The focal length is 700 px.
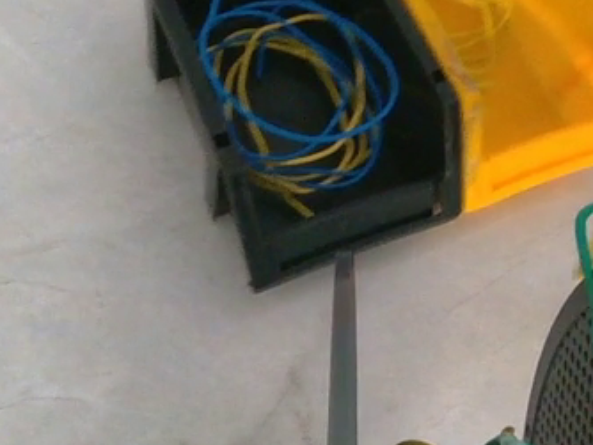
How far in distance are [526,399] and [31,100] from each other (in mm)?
313

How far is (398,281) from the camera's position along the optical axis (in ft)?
1.24

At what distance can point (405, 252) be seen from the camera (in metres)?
0.39

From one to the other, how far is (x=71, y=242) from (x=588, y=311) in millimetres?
270

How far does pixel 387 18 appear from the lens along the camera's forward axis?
1.164ft

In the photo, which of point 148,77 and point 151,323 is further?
point 148,77

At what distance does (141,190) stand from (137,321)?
72 mm

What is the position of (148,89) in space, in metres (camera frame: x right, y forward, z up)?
(-0.083, 0.404, 0.075)

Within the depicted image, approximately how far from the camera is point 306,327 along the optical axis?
0.36m

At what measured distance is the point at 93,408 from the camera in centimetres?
33.2

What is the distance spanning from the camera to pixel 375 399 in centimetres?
35.2

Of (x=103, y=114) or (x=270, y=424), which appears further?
(x=103, y=114)

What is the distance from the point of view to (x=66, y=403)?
1.089 feet

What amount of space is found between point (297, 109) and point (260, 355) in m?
0.14

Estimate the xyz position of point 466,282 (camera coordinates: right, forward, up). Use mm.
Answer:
(95, 384, -34)

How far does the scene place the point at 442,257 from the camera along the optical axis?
38.8 cm

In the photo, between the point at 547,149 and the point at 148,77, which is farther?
the point at 148,77

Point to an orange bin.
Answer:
[563, 123]
